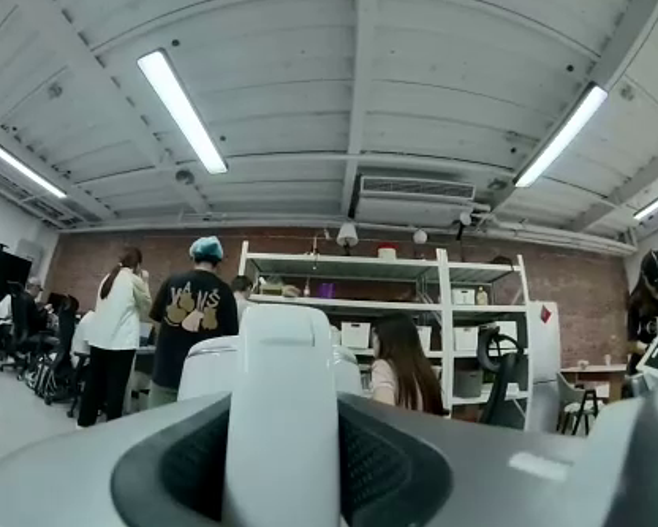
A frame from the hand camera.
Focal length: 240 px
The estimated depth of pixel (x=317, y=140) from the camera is 2.15 m.
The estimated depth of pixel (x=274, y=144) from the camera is 2.18 m.
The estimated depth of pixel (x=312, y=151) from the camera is 2.28 m.
